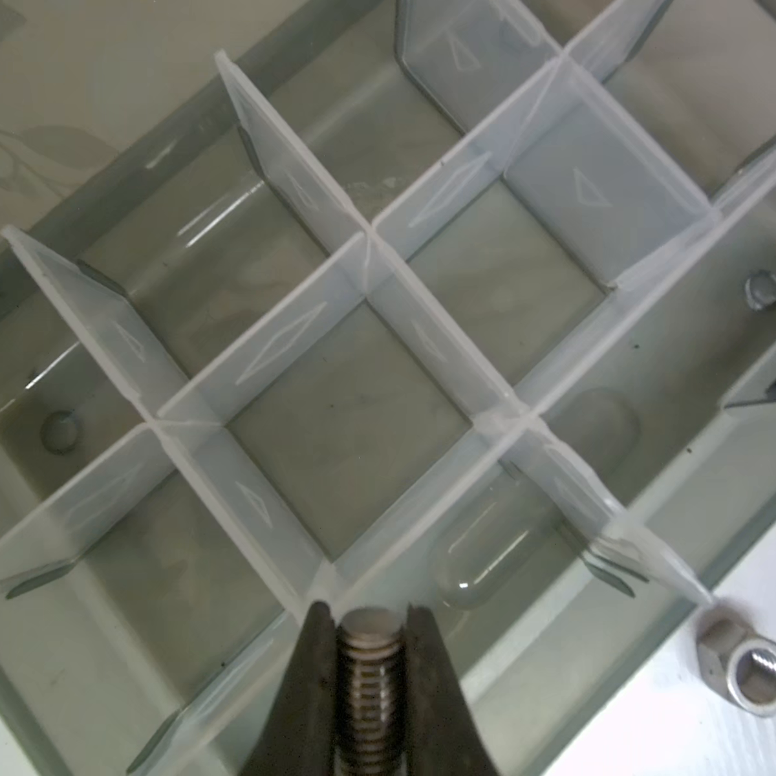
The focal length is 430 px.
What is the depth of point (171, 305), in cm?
16.8
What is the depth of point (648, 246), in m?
0.135
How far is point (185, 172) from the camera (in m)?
0.149
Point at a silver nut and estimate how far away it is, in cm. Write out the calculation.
Position in the image: (743, 664)
Opposite edges: (728, 699), (762, 637)
Apparent size = sqrt((762 - 728)^2 + (699 - 637)^2) = 71 px
Real size ≈ 2.3 cm
Depth = focal length * real size / apparent size = 430 * 2.3 / 71 = 13.9 cm
